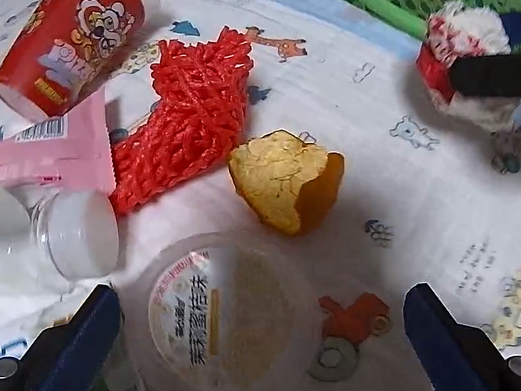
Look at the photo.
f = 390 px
Q: Report the vector from the camera to the bottle as three numbers in inches, with axes x right, y down, z forward.
A: (-4.1, 0.6, 5.4)
Q: in camera coordinates (x right, y down, z forward), what is the position of the pink packet? use inches.
A: (-4.6, -0.5, 7.2)
Q: Please state where the wad is relative to the camera as three numbers (x, y, z) in inches, using axes x right, y down, z forward.
A: (3.8, -2.7, 5.7)
Q: What translation vector, in inches, points from the camera to the red paper cup? Axes: x right, y down, z forward.
A: (-4.6, -3.6, 8.3)
Q: Give me the signed offset of the orange peel from the camera along each of the axes x right, y down, z forward, in inches.
A: (0.5, 0.0, 6.5)
